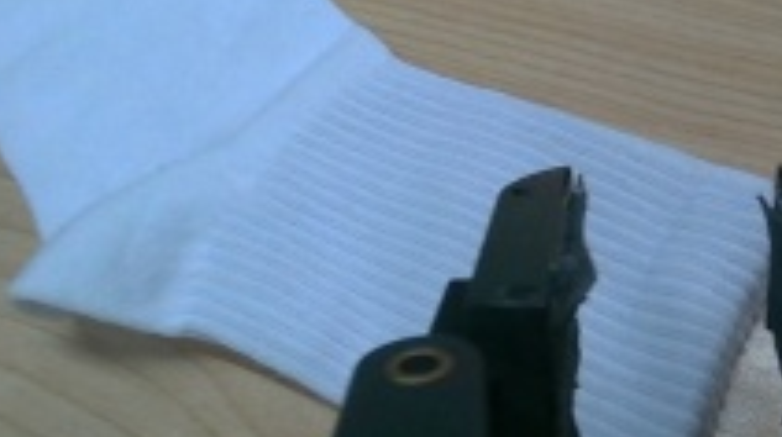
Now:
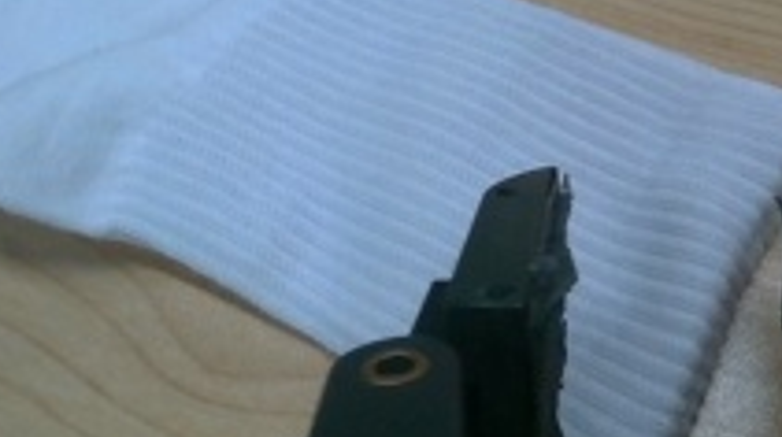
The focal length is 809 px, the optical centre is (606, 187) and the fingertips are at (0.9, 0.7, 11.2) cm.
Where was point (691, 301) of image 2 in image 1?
[689, 377]
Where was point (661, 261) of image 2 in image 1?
[663, 341]
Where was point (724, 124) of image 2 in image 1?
[713, 214]
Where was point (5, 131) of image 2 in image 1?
[90, 248]
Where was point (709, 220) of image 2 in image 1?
[703, 304]
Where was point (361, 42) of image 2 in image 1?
[391, 148]
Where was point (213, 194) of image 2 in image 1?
[271, 293]
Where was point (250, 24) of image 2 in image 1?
[292, 135]
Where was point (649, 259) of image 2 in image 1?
[653, 340]
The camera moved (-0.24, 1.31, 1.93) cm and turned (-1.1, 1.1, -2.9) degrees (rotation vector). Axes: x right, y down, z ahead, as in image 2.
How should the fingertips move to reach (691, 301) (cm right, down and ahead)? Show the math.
Same point in image 1: (689, 377)
Lens distortion: small
With the camera's turn undone = (689, 377) rotated by (1.1, -1.1, 2.9) degrees = (664, 364)
Shift in y = 364 − 301 = 63 px
Pixels from centre = 364 − 187 = 177 px
Depth = (focal length × move down − pixels from centre × move ahead) ÷ shift = (809 × 1.31 − 177 × 1.93) ÷ 63 = (1059.79 − 341.61) ÷ 63 = 718.18 ÷ 63 = 11.4 cm
Right of the camera = (x − centre x) × depth ÷ focal length = (691 − 606) × 11.4 ÷ 809 = 1.2 cm
Down from the camera = (y − centre y) × depth ÷ focal length = (301 − 187) × 11.4 ÷ 809 = 1.6 cm
Offset = (right, down, depth) − fingertips = (1.2, 1.6, 11.4) − (0.9, 0.7, 11.2) = (0.3, 0.9, 0.2) cm
Between the fingers? yes
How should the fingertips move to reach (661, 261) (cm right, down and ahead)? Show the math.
Same point in image 1: (663, 341)
Lens distortion: small
With the camera's turn undone = (663, 341) rotated by (1.1, -1.1, 2.9) degrees = (640, 327)
Shift in y = 327 − 261 = 66 px
Pixels from centre = 327 − 187 = 140 px
Depth = (focal length × move down − pixels from centre × move ahead) ÷ shift = (809 × 1.31 − 140 × 1.93) ÷ 66 = (1059.79 − 270.2) ÷ 66 = 789.59 ÷ 66 = 12.0 cm
Right of the camera = (x − centre x) × depth ÷ focal length = (661 − 606) × 12.0 ÷ 809 = 0.8 cm
Down from the camera = (y − centre y) × depth ÷ focal length = (261 − 187) × 12.0 ÷ 809 = 1.1 cm
Offset = (right, down, depth) − fingertips = (0.8, 1.1, 12.0) − (0.9, 0.7, 11.2) = (-0.1, 0.4, 0.8) cm
Between the fingers? maybe
